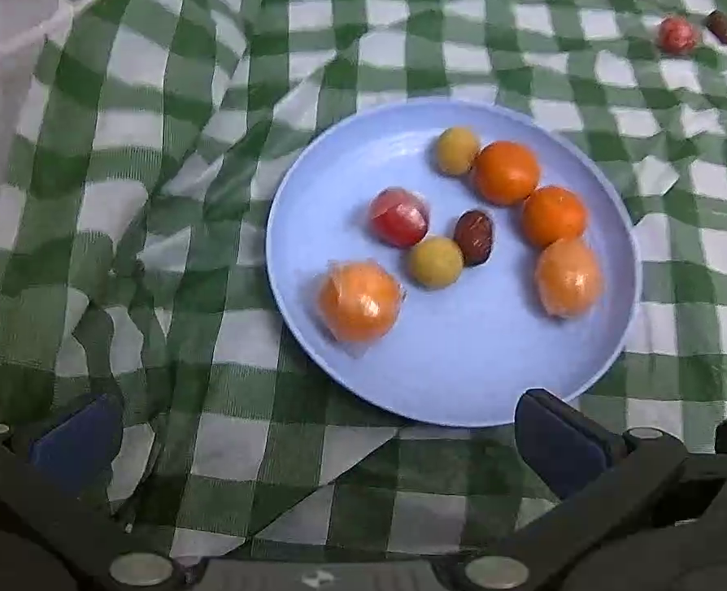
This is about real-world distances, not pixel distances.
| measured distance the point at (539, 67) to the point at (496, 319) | 20.7 centimetres |
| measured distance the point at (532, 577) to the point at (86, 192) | 22.1 centimetres |
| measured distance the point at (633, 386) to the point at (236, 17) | 33.9 centimetres |
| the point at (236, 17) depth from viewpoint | 37.4 centimetres |
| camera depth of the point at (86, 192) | 22.3 centimetres |
